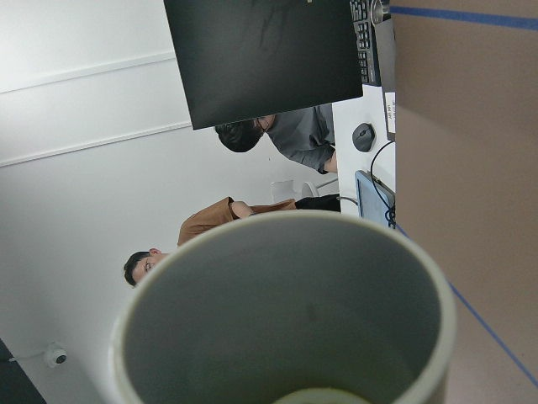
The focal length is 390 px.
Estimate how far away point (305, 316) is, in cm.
15.3
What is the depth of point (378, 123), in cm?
101.0
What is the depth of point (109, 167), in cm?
258.0
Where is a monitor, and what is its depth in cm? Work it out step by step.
Pixel: (261, 55)
Endpoints: (178, 65), (354, 32)
Size in the image = √((354 − 178)² + (65 − 32)²) = 179 px
Real size ≈ 31.2 cm
Distance = focal length × real size / size in the image = 390 × 31.2 / 179 = 68.0 cm
